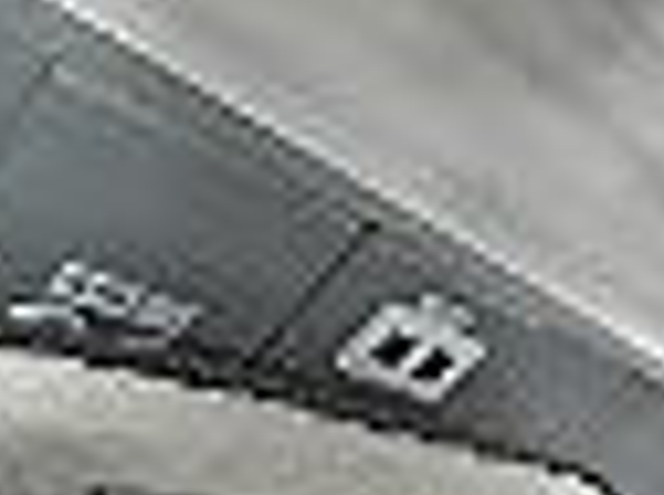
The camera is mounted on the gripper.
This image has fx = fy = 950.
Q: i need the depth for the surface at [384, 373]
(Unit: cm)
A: 37.7 centimetres
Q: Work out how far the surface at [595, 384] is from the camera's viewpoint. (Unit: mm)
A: 470 millimetres
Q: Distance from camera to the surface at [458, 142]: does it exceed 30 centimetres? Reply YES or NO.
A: YES
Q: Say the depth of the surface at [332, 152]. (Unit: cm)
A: 36.0 centimetres
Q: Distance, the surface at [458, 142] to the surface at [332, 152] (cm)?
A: 5.8 centimetres
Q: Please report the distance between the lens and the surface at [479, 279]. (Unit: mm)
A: 375 millimetres
